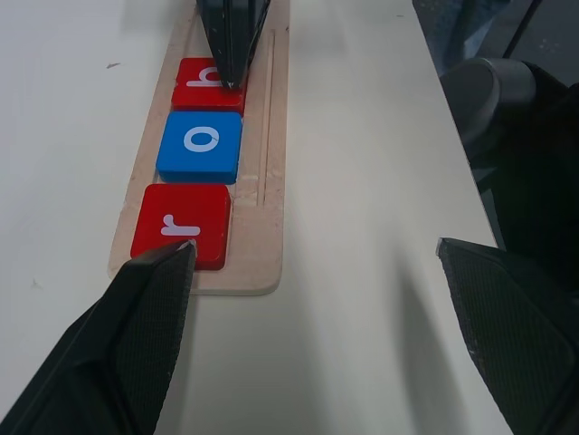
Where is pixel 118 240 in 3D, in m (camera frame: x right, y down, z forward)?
(-0.062, 0.008, 0.127)

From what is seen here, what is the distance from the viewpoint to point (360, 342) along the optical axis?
0.382 feet

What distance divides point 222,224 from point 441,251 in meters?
0.069

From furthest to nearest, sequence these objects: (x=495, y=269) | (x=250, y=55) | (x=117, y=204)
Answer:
(x=250, y=55)
(x=117, y=204)
(x=495, y=269)

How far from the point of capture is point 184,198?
0.125m

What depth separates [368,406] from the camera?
0.108m

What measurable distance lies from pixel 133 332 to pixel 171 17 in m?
0.184

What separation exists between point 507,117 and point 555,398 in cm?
30.2

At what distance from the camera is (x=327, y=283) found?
12.5 centimetres

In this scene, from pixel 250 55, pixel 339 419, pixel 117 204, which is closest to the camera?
pixel 339 419

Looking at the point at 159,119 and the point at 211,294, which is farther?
the point at 159,119

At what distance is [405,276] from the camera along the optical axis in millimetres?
128

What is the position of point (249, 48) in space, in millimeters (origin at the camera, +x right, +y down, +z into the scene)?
(-17, -71, 148)

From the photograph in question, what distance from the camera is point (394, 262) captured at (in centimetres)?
13.1

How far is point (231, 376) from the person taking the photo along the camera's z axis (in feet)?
0.358

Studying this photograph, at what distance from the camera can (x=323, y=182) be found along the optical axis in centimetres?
14.4

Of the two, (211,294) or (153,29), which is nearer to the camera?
(211,294)

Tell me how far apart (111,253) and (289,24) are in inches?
5.97

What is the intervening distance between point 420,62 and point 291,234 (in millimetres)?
120

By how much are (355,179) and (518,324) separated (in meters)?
0.087

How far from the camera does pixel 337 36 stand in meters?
0.191

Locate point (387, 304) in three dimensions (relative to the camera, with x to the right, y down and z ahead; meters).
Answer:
(0.033, 0.029, 0.123)
